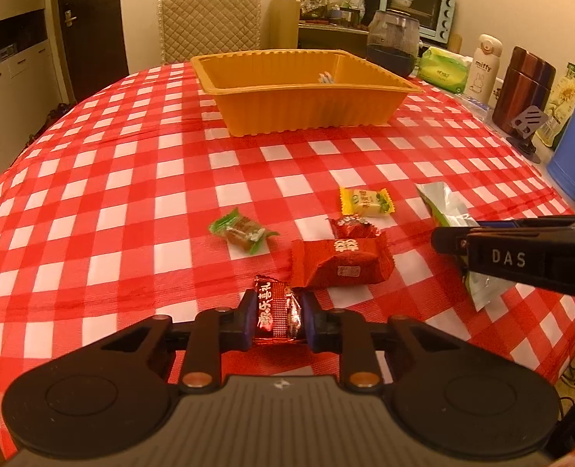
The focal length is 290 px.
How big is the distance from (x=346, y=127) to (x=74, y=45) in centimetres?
326.8

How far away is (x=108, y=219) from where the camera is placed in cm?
21.2

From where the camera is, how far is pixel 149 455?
3.4cm

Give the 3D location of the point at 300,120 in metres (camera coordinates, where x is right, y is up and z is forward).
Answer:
(0.016, 0.130, 0.311)

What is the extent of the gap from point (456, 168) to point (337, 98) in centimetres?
17.3

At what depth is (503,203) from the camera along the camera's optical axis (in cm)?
26.8

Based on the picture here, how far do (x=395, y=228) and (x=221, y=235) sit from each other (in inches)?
5.51

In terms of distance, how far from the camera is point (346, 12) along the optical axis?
0.947 m

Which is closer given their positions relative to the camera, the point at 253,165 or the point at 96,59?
the point at 253,165

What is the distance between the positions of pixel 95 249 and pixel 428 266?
0.261m

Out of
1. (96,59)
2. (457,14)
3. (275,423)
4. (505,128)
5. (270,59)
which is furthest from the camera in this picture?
(96,59)

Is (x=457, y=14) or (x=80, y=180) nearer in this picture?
(x=80, y=180)

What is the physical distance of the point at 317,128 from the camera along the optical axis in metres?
0.334

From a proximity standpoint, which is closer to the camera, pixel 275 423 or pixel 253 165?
pixel 275 423

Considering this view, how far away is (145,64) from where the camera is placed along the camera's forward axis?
1121mm

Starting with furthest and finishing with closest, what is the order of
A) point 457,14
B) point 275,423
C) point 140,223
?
1. point 457,14
2. point 140,223
3. point 275,423

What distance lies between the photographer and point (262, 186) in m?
0.252

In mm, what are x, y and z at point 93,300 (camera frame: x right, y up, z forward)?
(-133, -47, 160)

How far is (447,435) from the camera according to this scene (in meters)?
0.038

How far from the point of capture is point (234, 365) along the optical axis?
0.145 meters

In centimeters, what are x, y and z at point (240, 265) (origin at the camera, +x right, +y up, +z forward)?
(-3.2, -2.2, 19.2)

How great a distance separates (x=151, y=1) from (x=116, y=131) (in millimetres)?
1191

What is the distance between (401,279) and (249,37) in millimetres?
1218
